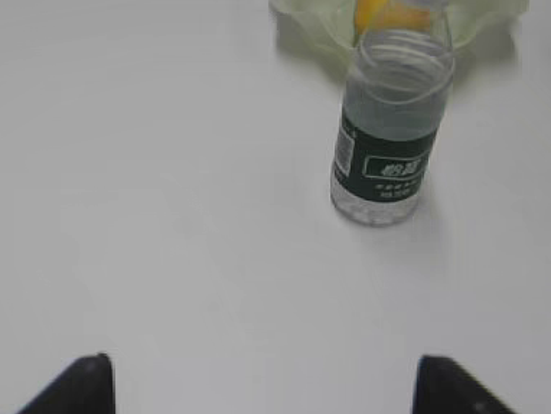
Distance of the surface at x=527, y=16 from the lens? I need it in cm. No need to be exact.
I'd say 63 cm.
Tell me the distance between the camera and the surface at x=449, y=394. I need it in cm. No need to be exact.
Around 10 cm.
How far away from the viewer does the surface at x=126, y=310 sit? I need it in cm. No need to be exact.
Roughly 40 cm.
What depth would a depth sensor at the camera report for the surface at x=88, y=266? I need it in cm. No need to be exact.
About 42 cm.
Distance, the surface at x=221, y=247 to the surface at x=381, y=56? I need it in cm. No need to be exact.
~15 cm
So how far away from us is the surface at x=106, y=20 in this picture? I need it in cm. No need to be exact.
About 60 cm from the camera.
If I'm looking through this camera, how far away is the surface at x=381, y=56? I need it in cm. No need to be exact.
About 38 cm from the camera.
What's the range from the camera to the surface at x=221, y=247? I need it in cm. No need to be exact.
The camera is 44 cm from the surface at x=221, y=247.
